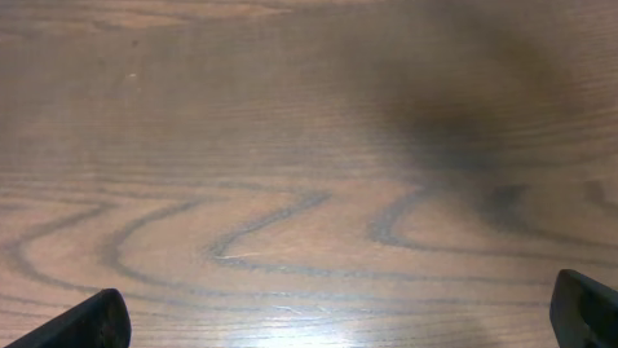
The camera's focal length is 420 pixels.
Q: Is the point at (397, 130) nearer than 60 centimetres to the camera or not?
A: yes
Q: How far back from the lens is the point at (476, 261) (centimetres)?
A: around 32.1 centimetres
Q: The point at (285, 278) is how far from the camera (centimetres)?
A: around 34.3 centimetres
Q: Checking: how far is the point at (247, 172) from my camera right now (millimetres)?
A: around 369 millimetres
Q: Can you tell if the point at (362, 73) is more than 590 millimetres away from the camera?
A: no
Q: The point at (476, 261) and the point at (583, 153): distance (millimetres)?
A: around 124 millimetres
